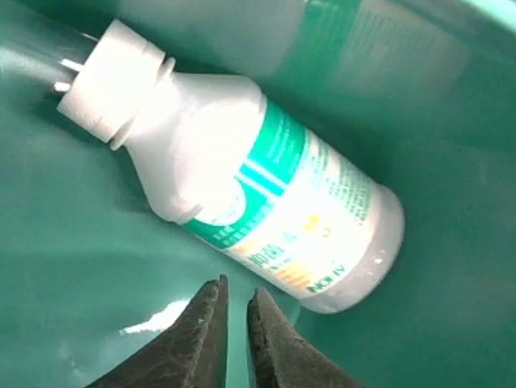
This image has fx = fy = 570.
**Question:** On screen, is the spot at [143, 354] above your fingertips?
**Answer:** no

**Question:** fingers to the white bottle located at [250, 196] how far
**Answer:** 2.7 cm

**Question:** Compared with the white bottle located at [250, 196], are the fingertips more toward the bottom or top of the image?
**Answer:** bottom

